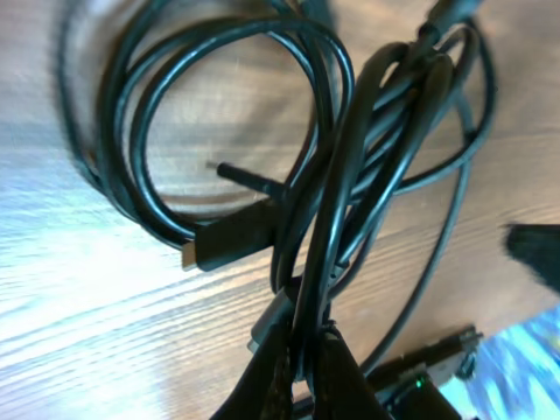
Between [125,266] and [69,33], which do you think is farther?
[125,266]

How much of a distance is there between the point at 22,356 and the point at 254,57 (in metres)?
0.20

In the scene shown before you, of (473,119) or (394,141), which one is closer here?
(394,141)

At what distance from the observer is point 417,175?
28.3cm

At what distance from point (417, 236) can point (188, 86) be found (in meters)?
0.24

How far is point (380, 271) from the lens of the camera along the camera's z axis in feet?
1.09

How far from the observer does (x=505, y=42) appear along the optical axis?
0.824ft

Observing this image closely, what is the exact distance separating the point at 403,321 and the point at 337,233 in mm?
365

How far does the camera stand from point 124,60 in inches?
6.21

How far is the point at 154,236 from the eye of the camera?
201 mm

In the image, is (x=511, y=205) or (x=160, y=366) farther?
(x=511, y=205)

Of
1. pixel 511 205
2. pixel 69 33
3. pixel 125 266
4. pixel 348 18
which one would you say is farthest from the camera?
pixel 511 205

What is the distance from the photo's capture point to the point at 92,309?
219 millimetres

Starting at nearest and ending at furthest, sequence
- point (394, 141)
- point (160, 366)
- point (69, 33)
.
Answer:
point (394, 141) → point (69, 33) → point (160, 366)

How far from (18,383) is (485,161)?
367 millimetres

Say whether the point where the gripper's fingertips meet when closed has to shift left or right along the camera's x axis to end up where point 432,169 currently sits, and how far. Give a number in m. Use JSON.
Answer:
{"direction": "right", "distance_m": 0.112}

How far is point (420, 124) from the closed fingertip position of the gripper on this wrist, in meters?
0.06

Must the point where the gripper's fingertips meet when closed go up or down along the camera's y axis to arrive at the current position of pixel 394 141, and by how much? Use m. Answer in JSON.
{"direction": "up", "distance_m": 0.050}

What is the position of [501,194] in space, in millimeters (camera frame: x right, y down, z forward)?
(219, -16, 358)

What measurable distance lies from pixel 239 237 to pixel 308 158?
0.351ft

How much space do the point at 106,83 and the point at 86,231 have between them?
0.07m

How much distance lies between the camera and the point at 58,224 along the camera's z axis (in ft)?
0.61

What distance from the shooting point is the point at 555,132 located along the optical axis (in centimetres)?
34.5

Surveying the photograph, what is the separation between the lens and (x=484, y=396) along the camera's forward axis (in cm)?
100.4

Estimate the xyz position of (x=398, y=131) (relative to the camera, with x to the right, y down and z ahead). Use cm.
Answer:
(2.9, -1.9, 8.9)

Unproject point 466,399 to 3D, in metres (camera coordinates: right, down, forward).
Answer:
(0.542, 0.553, 1.056)

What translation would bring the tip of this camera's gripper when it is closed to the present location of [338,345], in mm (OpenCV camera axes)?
(6, -5, -15)
